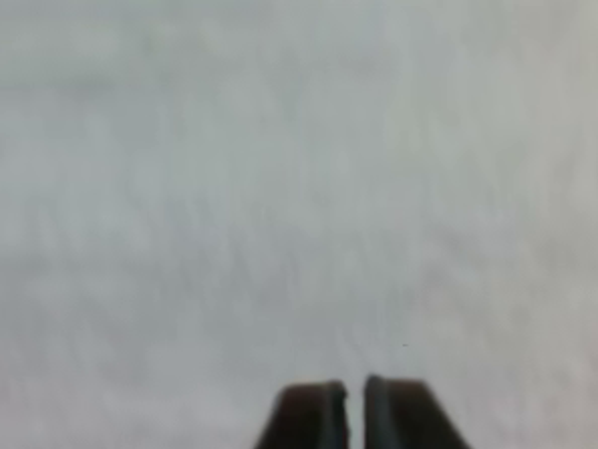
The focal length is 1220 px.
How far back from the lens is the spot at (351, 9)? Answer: Around 646 mm.
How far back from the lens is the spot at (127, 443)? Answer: Around 452 mm.
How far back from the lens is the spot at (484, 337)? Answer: Around 475 mm.
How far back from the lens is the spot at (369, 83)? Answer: Around 598 mm.
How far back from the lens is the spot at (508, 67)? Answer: Around 599 mm.
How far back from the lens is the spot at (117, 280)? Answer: Around 513 mm.
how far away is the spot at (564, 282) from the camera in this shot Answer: Around 493 mm.
